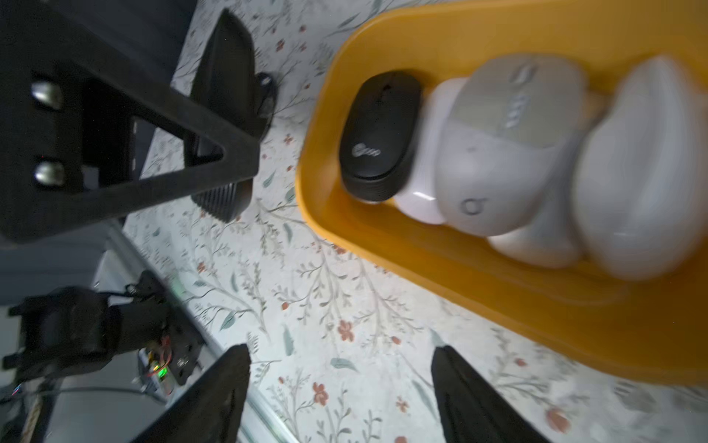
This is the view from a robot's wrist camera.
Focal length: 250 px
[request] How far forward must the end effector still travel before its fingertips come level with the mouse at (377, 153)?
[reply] About 12.1 cm.
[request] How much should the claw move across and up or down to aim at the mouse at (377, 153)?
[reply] Right by 2.4 cm, up by 4.6 cm.
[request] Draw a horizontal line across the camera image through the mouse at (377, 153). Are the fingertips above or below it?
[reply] Below.
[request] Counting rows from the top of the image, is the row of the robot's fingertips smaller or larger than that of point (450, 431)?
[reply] Smaller.
